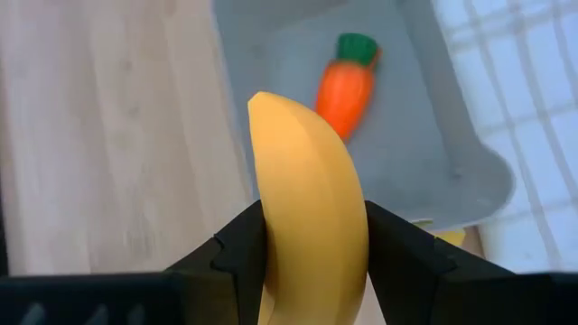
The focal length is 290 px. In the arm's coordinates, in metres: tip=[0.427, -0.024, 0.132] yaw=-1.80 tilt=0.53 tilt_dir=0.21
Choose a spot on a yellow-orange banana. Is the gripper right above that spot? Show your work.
Yellow-orange banana: pixel (307, 199)
Spot straight below the gripper: (318, 216)
Gap right in the picture: about 0.003 m
Gap up in the picture: about 0.006 m
Picture right, in the arm's axes = (cos(yaw), sin(yaw)) = (cos(-1.80), sin(-1.80)) = (-0.227, -0.974)
Picture up, in the arm's axes = (-sin(yaw), cos(yaw)) = (0.974, -0.227)
Move = gap right * picture right + gap up * picture up = 0.003 * (-0.227, -0.974) + 0.006 * (0.974, -0.227) = (0.005, -0.004) m
Goal = tip + move = (0.427, -0.024) + (0.005, -0.004) = (0.432, -0.028) m
Distance to move = sqrt(0.005^2 + (-0.004)^2) = 0.006 m
Lined up (within 0.02 m)? 0.006 < 0.02, so yes
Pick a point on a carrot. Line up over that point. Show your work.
Carrot: pixel (346, 87)
Spot straight below the gripper: (318, 216)
Gap right in the picture: about 0.007 m
Gap up in the picture: about 0.084 m
Picture right, in the arm's axes = (cos(yaw), sin(yaw)) = (cos(-1.80), sin(-1.80)) = (-0.227, -0.974)
Picture up, in the arm's axes = (-sin(yaw), cos(yaw)) = (0.974, -0.227)
Move = gap right * picture right + gap up * picture up = 0.007 * (-0.227, -0.974) + 0.084 * (0.974, -0.227) = (0.080, -0.026) m
Goal = tip + move = (0.427, -0.024) + (0.080, -0.026) = (0.507, -0.050) m
Distance to move = sqrt(0.080^2 + (-0.026)^2) = 0.084 m
Lined up already (within 0.02 m)? 0.084 >= 0.02, so no
